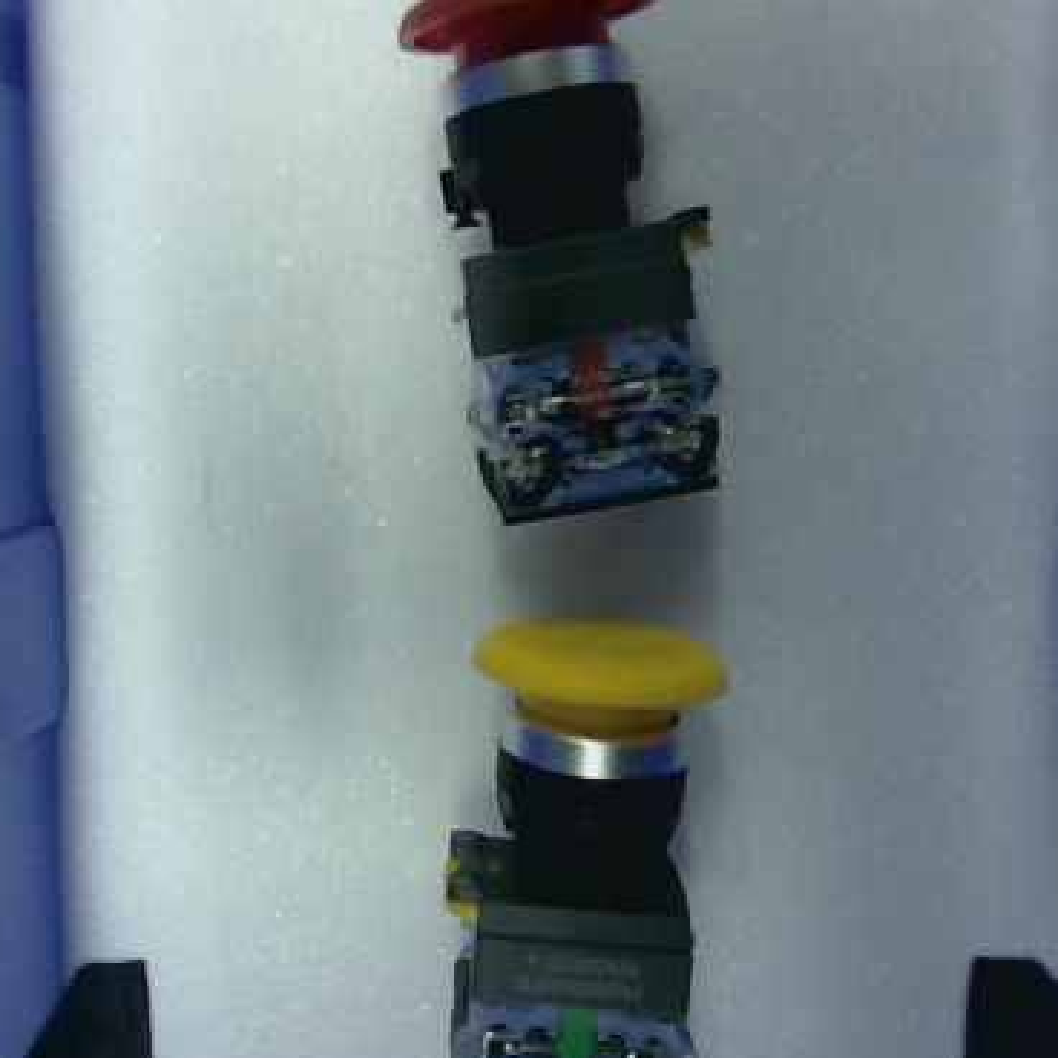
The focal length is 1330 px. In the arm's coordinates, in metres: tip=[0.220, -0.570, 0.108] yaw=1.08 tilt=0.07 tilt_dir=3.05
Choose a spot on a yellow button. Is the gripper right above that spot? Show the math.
Yellow button: at (590, 662)
Where the gripper would land: (560, 879)
Offset right in the image ~ 0.005 m
Offset up in the image ~ 0.032 m
Image right, in the arm's axes = (cos(yaw), sin(yaw)) = (cos(1.08), sin(1.08)) = (0.471, 0.882)
Image up, in the arm's axes = (-sin(yaw), cos(yaw)) = (-0.882, 0.471)
Move = offset right * image right + offset up * image up = 0.005 * (0.471, 0.882) + 0.032 * (-0.882, 0.471) = (-0.026, 0.019) m
New position = tip + move = (0.220, -0.570) + (-0.026, 0.019) = (0.194, -0.551) m
Distance to move = sqrt((-0.026)**2 + 0.019**2) = 0.032 m
Lined up (within 0.02 m)? 0.032 >= 0.02, so no
